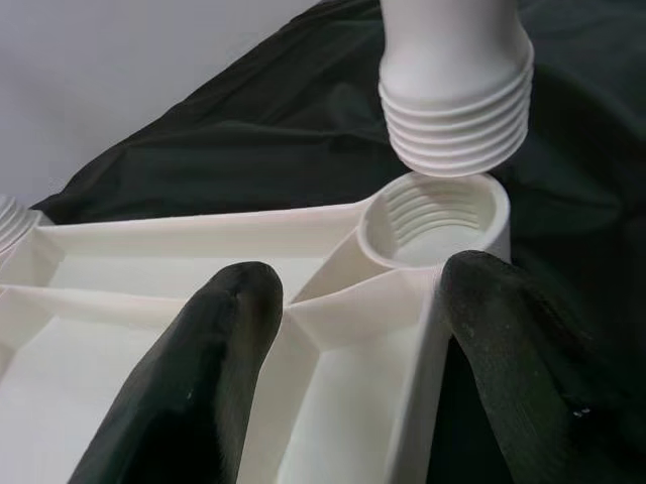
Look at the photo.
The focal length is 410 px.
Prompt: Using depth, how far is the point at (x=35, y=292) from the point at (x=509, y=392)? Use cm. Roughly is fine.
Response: 27 centimeters

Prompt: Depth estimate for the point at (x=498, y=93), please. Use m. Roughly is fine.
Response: 0.10 meters

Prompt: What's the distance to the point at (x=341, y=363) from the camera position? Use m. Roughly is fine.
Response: 0.16 meters

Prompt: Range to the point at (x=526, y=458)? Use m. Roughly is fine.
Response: 0.07 meters

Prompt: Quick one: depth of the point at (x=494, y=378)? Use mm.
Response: 78 millimeters

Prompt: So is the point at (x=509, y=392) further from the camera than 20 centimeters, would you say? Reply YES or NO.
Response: NO

